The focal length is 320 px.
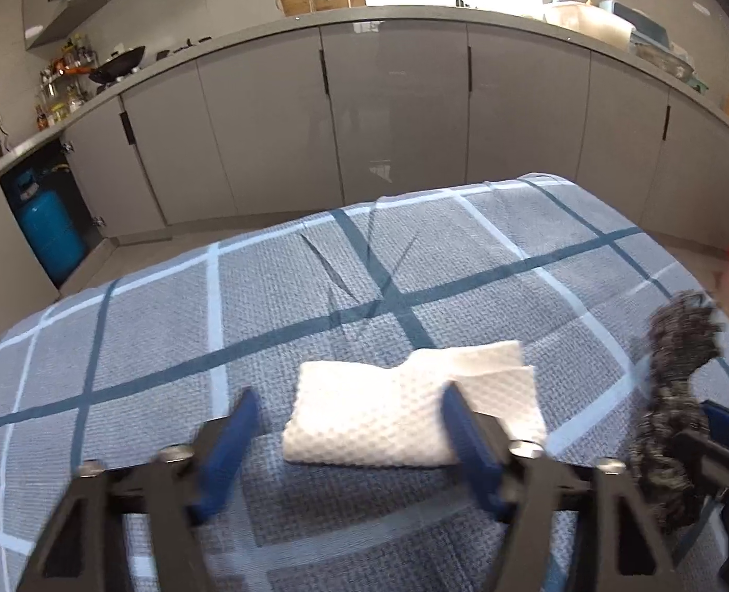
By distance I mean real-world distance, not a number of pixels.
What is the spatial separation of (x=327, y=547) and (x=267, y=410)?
0.07 meters

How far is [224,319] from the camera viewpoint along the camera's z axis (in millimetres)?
178

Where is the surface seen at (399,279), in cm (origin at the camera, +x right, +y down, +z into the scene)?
(2.1, -1.0, 19.2)

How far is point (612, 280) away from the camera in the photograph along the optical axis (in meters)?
0.18

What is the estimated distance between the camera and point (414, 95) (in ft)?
2.69

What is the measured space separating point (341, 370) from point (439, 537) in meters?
0.08

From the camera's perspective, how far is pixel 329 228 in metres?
0.23

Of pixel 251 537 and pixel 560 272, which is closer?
pixel 251 537

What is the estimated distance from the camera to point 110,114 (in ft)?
2.68

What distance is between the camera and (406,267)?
0.20 metres

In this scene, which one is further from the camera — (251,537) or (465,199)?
(465,199)

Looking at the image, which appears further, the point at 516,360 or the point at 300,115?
the point at 300,115

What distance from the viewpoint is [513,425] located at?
0.11 meters

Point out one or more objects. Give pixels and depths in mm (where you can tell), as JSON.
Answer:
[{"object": "blue checked tablecloth", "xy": [143, 330], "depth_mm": 177}, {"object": "folded white paper towel", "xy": [392, 408], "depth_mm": 110}, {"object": "blue gas cylinder", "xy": [47, 226]}]

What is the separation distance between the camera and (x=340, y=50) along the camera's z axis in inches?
28.89

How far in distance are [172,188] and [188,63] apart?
1.730 feet

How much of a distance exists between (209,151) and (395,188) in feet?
2.23

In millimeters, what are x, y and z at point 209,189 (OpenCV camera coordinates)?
(-592, -417, 1093)
